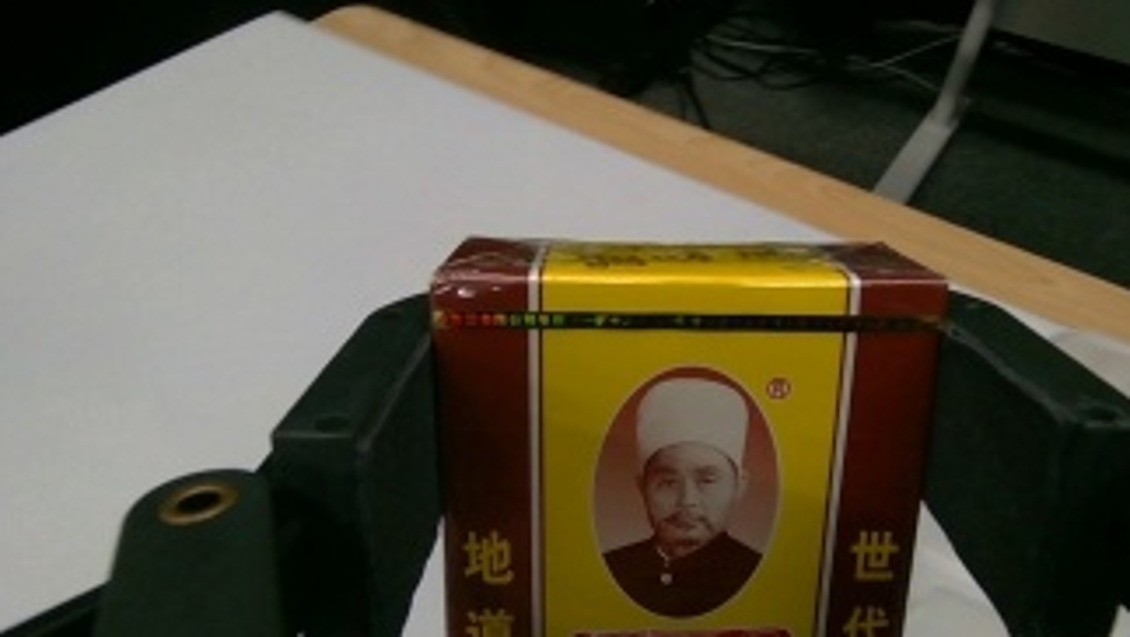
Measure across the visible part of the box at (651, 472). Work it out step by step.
True span ≈ 5.6 cm
Opposite edges: (446, 472), (921, 472)
Span in pixels = 921 - 446 = 475 px
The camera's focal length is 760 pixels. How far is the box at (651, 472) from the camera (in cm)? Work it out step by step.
Distance from the camera = focal length * true span / span in pixels = 760 * 5.6 / 475 = 9.0 cm
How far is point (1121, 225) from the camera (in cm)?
150.0
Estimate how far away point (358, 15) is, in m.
0.581
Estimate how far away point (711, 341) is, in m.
0.085
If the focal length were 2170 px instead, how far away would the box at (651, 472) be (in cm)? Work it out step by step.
Distance from the camera = focal length * true span / span in pixels = 2170 * 5.6 / 475 = 25.6 cm
